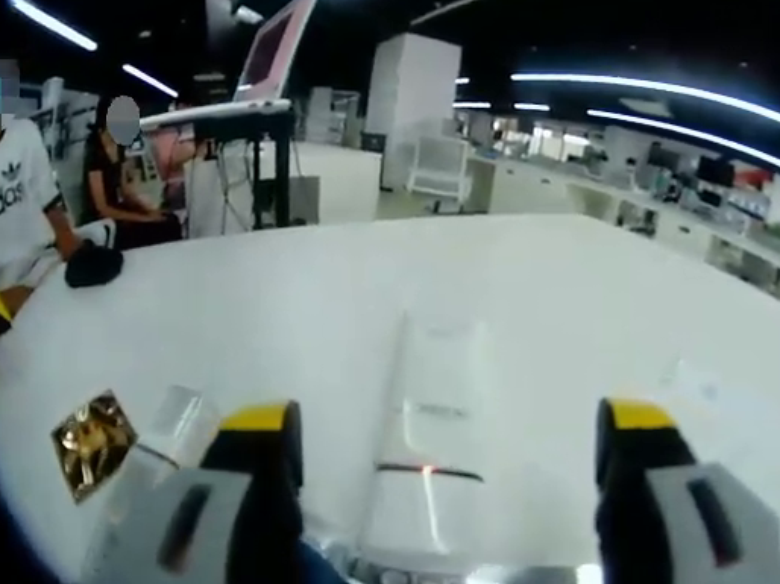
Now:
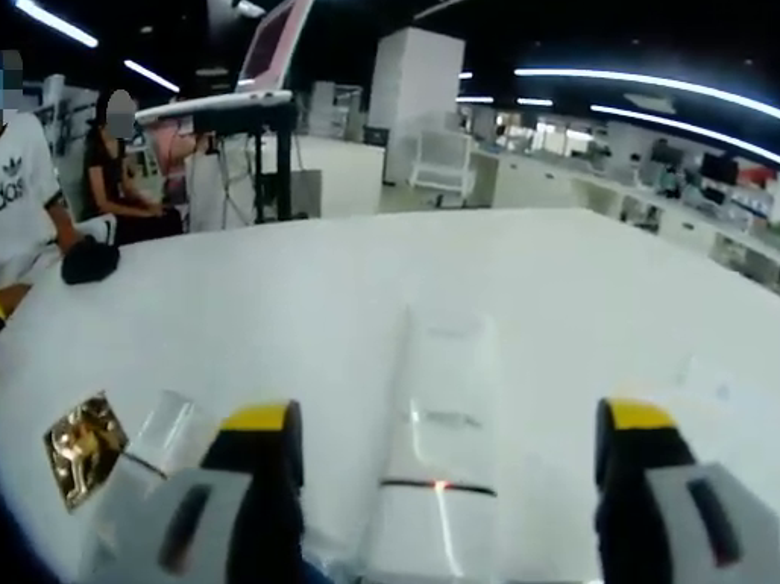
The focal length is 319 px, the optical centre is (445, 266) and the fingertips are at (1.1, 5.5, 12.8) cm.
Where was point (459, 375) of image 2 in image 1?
[452, 373]
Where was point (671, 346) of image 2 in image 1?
[661, 348]
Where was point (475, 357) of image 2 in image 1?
[468, 356]
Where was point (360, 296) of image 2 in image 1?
[358, 300]
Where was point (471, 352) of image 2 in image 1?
[464, 351]
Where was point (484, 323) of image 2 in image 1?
[476, 326]
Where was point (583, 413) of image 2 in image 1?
[572, 409]
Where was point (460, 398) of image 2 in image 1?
[452, 393]
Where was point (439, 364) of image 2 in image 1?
[434, 363]
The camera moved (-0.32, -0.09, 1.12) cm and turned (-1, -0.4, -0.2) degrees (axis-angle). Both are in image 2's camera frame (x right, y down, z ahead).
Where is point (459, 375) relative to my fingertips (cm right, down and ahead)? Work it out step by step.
Match in image 1: (452, 373)
Lens distortion: small
With the camera's turn undone = (452, 373) rotated by (1, 0.4, 0.2) degrees = (454, 367)
Parallax in y = 367 − 375 = -8 px, too small to triangulate
Depth by eye ≈ 15.2 cm
Right of the camera ≈ 0.7 cm
Down from the camera ≈ 5.4 cm
From the fingertips = (right, down, depth) − fingertips = (0.7, 5.4, 15.2) − (1.1, 5.5, 12.8) = (-0.4, -0.1, 2.4) cm
Would closing now pinch that exact spot? no
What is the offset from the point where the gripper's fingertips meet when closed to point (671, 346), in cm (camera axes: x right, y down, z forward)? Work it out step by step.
Match in image 1: (661, 348)
Lens distortion: too large to triangulate
Depth by eye ≈ 22.4 cm
Right of the camera ≈ 20.0 cm
Down from the camera ≈ 7.1 cm
From the fingertips = (right, down, depth) − fingertips = (20.0, 7.1, 22.4) − (1.1, 5.5, 12.8) = (18.9, 1.6, 9.6) cm
Would closing now pinch that exact spot? no
